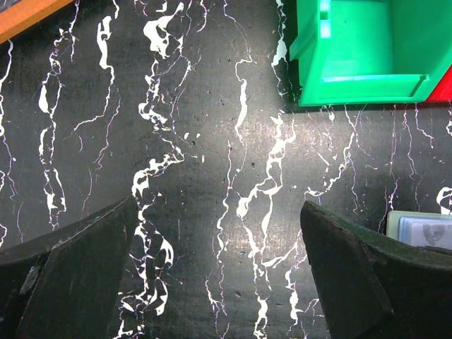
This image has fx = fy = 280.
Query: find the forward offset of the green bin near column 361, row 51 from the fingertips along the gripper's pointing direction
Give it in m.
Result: 0.197
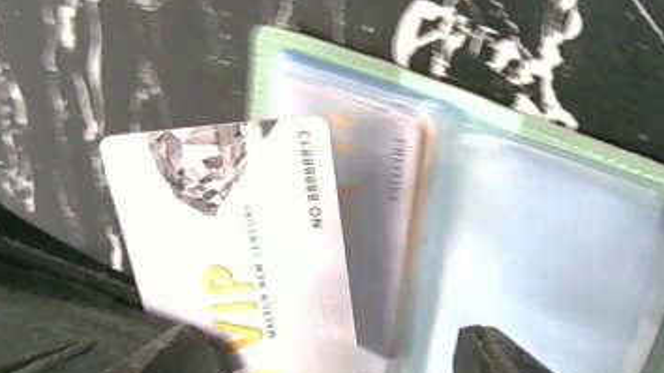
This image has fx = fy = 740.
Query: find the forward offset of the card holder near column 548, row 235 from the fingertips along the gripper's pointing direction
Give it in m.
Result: 0.029
